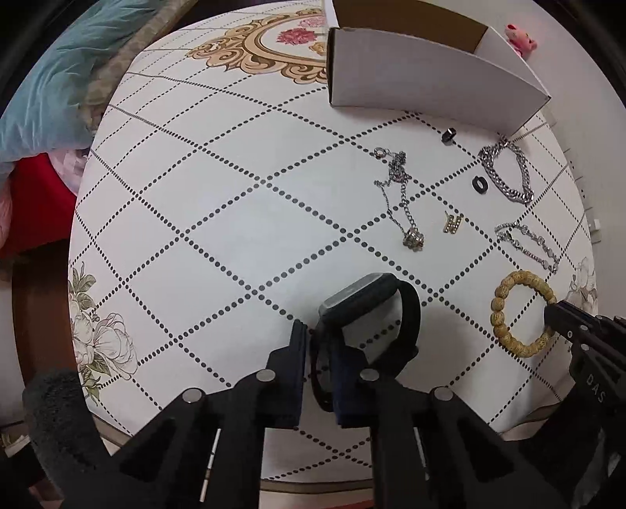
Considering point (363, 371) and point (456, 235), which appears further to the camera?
point (456, 235)

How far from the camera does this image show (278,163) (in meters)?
0.145

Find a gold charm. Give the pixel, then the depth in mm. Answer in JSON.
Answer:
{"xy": [452, 222], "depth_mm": 137}

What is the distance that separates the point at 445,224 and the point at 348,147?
81 mm

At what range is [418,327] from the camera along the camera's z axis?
0.122m

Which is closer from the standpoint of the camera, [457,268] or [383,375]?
[383,375]

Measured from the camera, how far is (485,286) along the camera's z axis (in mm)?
131

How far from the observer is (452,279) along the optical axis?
0.132m

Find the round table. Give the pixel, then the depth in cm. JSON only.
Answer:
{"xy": [196, 175], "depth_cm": 14.5}

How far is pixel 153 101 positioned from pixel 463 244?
308 mm

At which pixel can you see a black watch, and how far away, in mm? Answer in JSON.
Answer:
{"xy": [367, 302], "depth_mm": 115}

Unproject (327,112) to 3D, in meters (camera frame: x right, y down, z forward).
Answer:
(0.010, -0.112, 0.151)

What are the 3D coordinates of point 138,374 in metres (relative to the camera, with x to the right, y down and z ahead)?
(-0.127, 0.079, 0.127)

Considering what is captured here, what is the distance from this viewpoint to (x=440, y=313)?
0.425ft

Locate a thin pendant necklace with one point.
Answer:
[412,239]

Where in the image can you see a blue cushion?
[51,67]

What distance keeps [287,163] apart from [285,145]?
0.015 metres

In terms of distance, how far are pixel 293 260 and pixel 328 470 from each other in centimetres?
14.0

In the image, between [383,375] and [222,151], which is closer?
[383,375]

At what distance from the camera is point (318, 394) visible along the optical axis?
124mm

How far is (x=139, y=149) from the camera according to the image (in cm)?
15.2

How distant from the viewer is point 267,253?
137 millimetres
